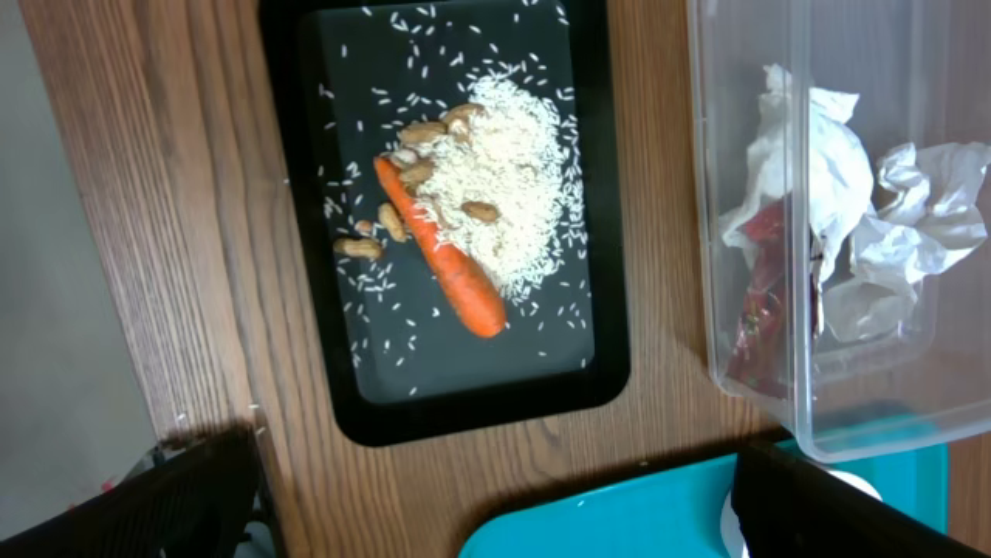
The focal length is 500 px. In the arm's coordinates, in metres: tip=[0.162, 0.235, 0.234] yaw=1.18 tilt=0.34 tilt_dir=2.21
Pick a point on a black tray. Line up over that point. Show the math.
Black tray: at (473, 382)
Going straight down, the gripper lands at: (430, 273)
Error right in the picture ≈ 0.028 m
Error up in the picture ≈ -0.076 m
Picture right, in the arm's axes = (cos(yaw), sin(yaw)) = (cos(1.18), sin(1.18)) = (0.381, 0.925)
Picture up, in the arm's axes = (-sin(yaw), cos(yaw)) = (-0.925, 0.381)
Move = error right × picture right + error up × picture up = 0.028 × (0.381, 0.925) + (-0.076) × (-0.925, 0.381) = (0.081, -0.003) m
Goal = tip + move = (0.162, 0.235) + (0.081, -0.003) = (0.243, 0.232) m
Distance to move = √(0.081² + (-0.003)²) = 0.081 m
Lined up before moving (within 0.02 m)? 0.081 ≥ 0.02, so no
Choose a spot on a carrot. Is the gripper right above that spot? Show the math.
Carrot: at (473, 295)
Going straight down, the gripper lands at: (430, 273)
Error right in the picture ≈ 0.025 m
Error up in the picture ≈ -0.010 m
Picture right, in the arm's axes = (cos(yaw), sin(yaw)) = (cos(1.18), sin(1.18)) = (0.381, 0.925)
Picture up, in the arm's axes = (-sin(yaw), cos(yaw)) = (-0.925, 0.381)
Move = error right × picture right + error up × picture up = 0.025 × (0.381, 0.925) + (-0.010) × (-0.925, 0.381) = (0.019, 0.019) m
Goal = tip + move = (0.162, 0.235) + (0.019, 0.019) = (0.181, 0.254) m
Distance to move = √(0.019² + 0.019²) = 0.027 m
Lined up (within 0.02 m)? 0.027 ≥ 0.02, so no
